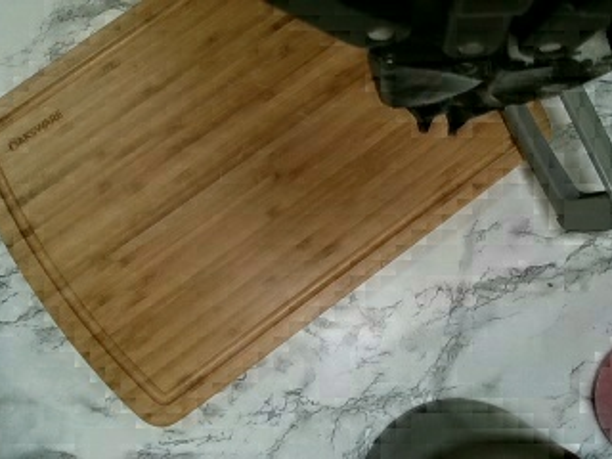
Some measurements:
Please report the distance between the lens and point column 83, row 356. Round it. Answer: Approx. 46cm.
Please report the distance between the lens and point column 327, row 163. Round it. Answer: Approx. 47cm.
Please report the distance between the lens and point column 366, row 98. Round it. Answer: Approx. 48cm.
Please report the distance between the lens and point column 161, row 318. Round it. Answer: Approx. 46cm.
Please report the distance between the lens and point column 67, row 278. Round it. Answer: Approx. 47cm.
